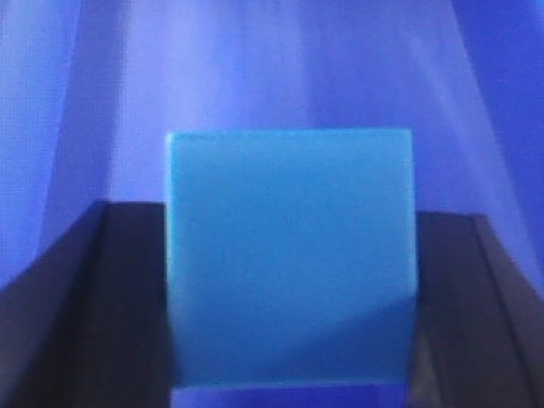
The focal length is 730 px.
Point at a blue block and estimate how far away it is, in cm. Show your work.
Pixel: (291, 275)
Opposite edges: (288, 130), (294, 383)
Size in the image = √((294 - 288)² + (383 - 130)²) = 253 px
True size ≈ 3.5 cm
Distance = focal length · true size / size in the image = 730 · 3.5 / 253 = 10.1 cm
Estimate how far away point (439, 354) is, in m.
0.08
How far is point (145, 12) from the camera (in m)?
0.56
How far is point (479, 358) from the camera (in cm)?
8.1
